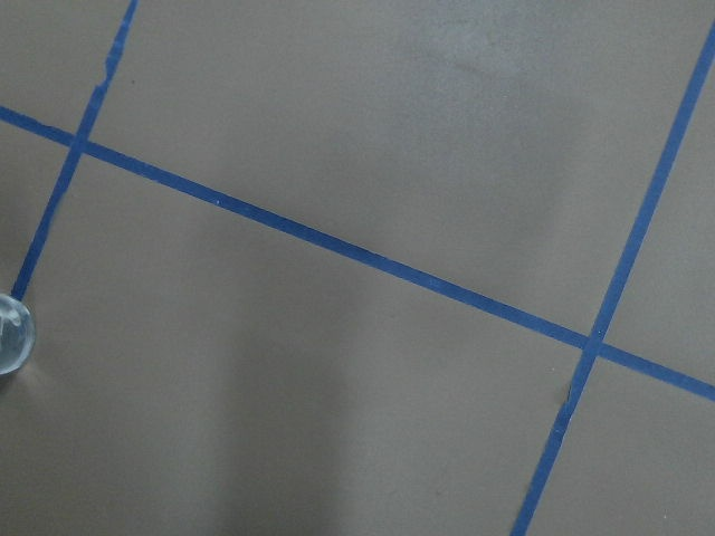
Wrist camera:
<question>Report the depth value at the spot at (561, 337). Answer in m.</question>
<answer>0.368 metres</answer>
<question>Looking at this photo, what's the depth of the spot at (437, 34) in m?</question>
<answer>0.374 metres</answer>
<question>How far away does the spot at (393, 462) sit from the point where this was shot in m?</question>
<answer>0.370 metres</answer>
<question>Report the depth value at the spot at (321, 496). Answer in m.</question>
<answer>0.371 metres</answer>
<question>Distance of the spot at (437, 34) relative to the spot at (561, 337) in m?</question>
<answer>0.236 metres</answer>
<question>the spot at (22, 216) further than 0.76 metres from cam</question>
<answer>nope</answer>
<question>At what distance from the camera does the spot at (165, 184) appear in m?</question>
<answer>0.379 metres</answer>
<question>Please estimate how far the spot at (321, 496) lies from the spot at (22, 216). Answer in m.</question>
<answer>0.301 metres</answer>
